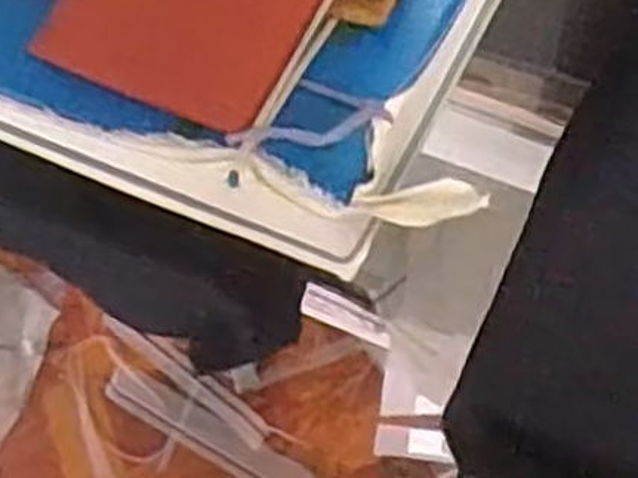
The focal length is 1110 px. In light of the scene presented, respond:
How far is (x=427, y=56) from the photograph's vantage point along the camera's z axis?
41.2cm

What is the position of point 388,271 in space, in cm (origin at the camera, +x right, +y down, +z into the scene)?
(7.3, 3.4, 115.3)

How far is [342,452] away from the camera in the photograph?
1430mm

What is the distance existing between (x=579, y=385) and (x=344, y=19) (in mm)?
210

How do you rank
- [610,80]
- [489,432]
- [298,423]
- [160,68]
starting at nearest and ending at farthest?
[160,68] < [489,432] < [610,80] < [298,423]

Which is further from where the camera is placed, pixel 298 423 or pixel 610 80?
pixel 298 423

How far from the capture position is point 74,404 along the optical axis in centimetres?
150.2

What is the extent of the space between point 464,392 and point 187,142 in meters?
0.185

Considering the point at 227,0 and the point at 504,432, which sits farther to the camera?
the point at 504,432

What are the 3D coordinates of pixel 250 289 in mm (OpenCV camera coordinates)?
(-31, 23, 516)

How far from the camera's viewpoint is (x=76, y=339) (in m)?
1.545

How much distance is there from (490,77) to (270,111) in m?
0.316

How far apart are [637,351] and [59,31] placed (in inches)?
11.63

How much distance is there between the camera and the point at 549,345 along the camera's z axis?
1.679 feet

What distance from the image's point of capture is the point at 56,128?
41.5cm

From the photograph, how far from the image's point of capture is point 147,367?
4.918 ft

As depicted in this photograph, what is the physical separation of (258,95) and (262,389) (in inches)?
43.24

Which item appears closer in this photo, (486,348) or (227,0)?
(227,0)

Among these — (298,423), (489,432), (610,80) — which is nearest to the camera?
(489,432)

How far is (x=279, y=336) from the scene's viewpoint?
1.767ft

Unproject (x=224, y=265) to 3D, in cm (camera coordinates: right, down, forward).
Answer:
(-4.3, 1.2, 51.1)

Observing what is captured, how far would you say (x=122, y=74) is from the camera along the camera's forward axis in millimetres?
402
